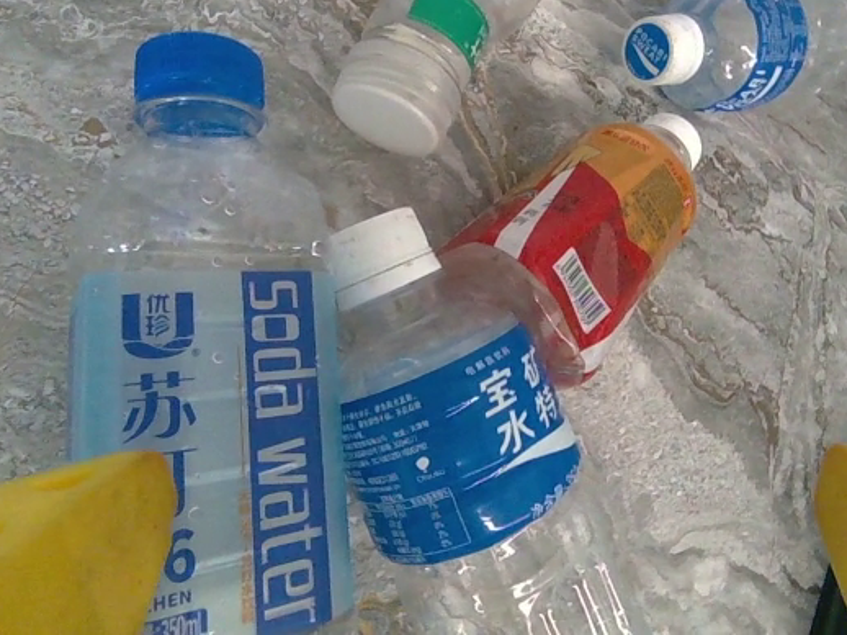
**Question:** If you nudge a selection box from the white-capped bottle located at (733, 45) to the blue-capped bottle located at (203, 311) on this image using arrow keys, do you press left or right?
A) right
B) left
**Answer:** B) left

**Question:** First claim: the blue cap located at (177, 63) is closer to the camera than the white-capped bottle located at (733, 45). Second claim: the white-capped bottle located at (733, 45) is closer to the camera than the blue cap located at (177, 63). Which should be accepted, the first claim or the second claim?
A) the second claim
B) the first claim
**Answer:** B) the first claim

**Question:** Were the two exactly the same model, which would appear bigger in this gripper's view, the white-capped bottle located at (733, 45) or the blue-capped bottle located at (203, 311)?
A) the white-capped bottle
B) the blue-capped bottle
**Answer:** B) the blue-capped bottle

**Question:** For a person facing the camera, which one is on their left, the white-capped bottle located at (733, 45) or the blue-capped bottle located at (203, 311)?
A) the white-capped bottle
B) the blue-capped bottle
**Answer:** A) the white-capped bottle

